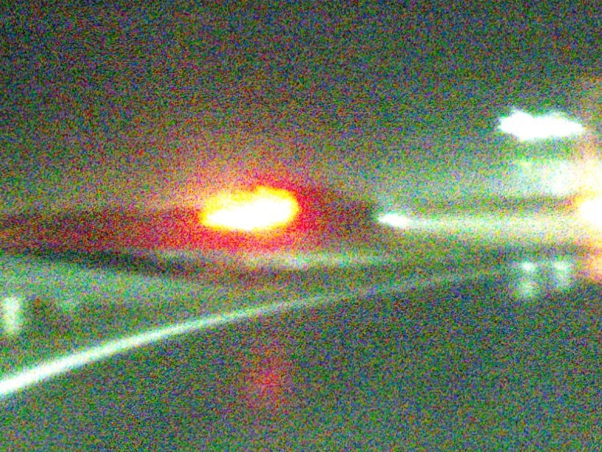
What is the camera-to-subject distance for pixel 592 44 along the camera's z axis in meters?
62.6

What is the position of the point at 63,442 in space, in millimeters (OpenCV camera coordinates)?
(-1298, 1180, 14740)

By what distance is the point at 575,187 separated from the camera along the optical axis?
6298 centimetres

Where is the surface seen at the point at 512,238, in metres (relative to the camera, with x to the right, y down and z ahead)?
(3.57, 0.21, 45.23)

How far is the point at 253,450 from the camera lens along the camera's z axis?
1438 centimetres

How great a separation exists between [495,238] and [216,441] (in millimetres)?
31271

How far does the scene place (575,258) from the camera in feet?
207

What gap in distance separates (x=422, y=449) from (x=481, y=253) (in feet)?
99.7

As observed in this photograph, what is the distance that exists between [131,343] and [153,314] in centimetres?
428

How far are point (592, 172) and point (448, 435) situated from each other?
48.1 meters

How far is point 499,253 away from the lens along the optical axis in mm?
44972

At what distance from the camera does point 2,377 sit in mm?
18184

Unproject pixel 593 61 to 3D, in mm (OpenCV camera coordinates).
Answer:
(6840, -3822, 62551)

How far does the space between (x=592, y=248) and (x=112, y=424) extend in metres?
48.1

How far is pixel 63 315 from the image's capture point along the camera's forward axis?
87.1 feet

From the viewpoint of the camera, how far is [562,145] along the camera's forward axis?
207ft

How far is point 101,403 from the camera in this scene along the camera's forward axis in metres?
16.9

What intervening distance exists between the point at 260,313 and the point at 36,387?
9059 millimetres
